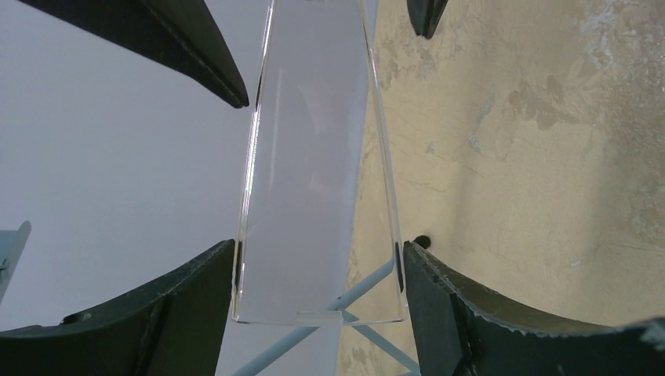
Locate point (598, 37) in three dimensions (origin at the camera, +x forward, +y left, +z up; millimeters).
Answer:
(270, -211, 124)

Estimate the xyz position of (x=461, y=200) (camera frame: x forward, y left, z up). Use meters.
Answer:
(0.393, -0.144, -0.011)

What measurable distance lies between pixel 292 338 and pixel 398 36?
0.444 m

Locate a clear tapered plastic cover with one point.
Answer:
(314, 173)

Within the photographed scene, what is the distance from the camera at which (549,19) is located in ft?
1.003

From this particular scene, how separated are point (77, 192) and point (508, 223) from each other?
21.95 inches

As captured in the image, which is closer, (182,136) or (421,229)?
(421,229)

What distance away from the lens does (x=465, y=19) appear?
0.395 m

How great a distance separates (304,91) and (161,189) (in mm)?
461

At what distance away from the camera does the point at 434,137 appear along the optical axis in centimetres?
43.6

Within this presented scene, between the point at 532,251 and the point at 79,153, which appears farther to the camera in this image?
the point at 79,153

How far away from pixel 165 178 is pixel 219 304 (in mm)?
460

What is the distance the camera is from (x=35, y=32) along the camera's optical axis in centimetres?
42.2

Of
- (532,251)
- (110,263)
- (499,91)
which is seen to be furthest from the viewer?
(110,263)

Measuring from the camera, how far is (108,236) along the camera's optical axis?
0.498 meters

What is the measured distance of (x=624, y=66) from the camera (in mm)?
253

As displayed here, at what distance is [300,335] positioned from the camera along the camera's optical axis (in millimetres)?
341

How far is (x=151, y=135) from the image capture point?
49.8 cm
